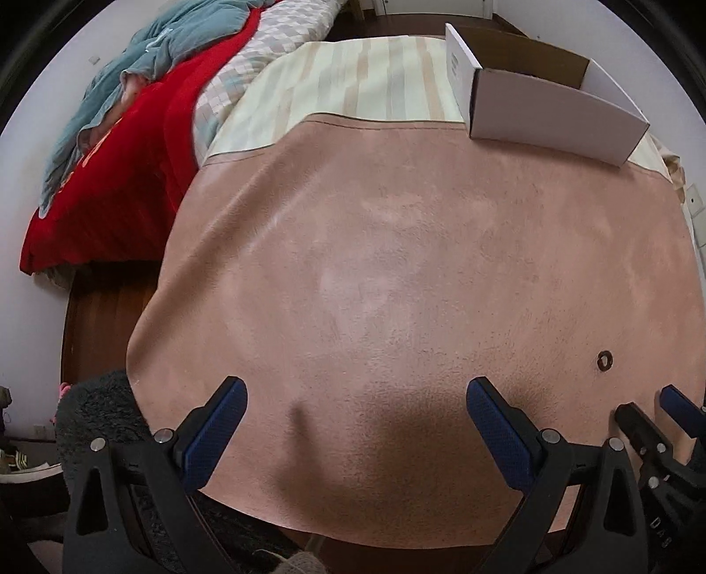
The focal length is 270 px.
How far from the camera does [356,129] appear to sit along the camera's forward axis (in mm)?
197

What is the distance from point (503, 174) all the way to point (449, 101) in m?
0.101

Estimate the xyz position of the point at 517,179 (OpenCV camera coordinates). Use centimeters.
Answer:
(12.3, -9.0, 16.2)

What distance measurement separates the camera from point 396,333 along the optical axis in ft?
0.500

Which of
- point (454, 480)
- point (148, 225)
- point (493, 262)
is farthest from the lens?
point (148, 225)

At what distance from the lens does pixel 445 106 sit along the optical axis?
0.194 m

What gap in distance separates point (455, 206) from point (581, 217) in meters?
0.106

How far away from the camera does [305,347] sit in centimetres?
16.0

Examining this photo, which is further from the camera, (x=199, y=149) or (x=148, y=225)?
(x=148, y=225)

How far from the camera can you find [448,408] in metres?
0.135

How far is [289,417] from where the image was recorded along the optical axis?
0.151 m

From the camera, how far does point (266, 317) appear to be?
0.170 meters

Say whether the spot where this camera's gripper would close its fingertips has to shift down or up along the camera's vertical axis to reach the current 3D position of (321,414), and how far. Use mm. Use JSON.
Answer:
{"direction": "down", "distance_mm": 33}

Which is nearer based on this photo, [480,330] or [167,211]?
[480,330]

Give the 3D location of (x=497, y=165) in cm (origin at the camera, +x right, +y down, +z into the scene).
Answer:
(11.0, -10.3, 16.8)

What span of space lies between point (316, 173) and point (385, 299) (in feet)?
0.368

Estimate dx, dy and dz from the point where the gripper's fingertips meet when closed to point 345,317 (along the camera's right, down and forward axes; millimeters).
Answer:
(-5, -24, 30)

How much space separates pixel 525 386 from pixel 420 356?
0.220ft

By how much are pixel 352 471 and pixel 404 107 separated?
28.7 centimetres

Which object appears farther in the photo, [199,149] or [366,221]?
[199,149]

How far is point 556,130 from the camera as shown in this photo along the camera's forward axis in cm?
14.1

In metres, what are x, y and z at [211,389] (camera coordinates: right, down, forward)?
(-0.102, 0.064, 0.165)

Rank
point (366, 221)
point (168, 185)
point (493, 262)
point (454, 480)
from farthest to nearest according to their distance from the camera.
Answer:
point (168, 185), point (366, 221), point (493, 262), point (454, 480)

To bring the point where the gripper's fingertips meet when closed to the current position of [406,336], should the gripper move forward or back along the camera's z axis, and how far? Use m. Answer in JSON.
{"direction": "forward", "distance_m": 0.020}

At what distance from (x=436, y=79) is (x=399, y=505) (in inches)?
14.39

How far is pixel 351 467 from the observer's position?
0.136 meters

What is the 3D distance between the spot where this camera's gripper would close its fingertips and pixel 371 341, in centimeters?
2.8
